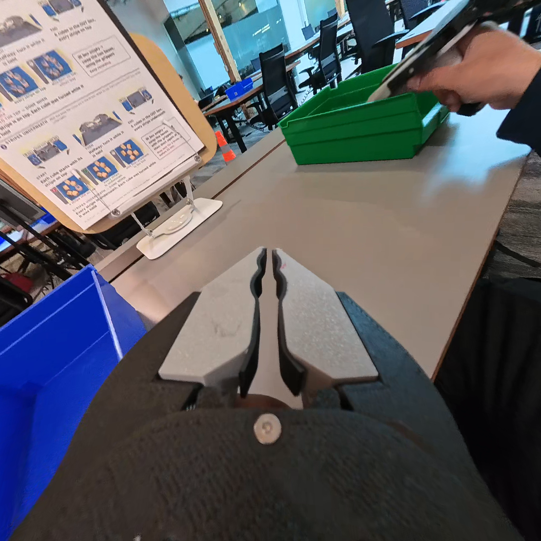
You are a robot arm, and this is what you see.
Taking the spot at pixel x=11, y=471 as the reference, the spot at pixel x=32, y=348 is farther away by 74 millimeters.
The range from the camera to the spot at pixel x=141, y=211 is 1900 millimeters.
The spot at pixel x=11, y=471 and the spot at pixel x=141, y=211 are 1962 millimeters apart.
